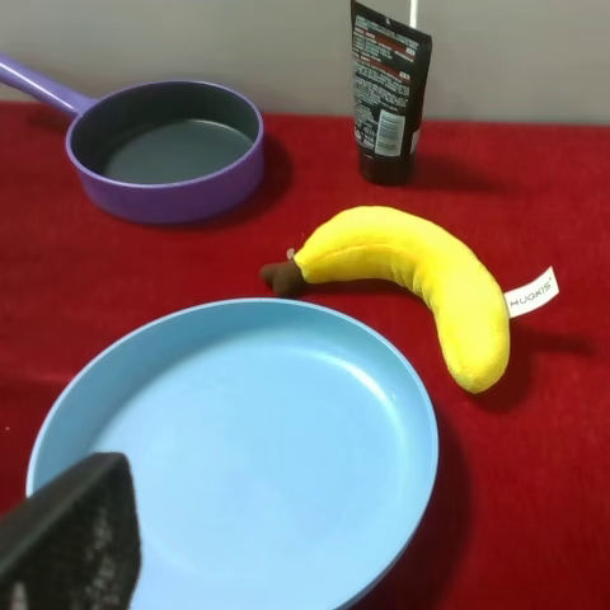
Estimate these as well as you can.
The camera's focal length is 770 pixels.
Operator: Would the hand remain short of the blue plate located at (275, 428) following a 55 centimeters forward move along its axis?
A. No B. Yes
Robot: A.
Operator: Where does the blue plate located at (275, 428) sit laterally compared with the fingertips?
A. left: 7 centimeters B. right: 7 centimeters
Robot: A.
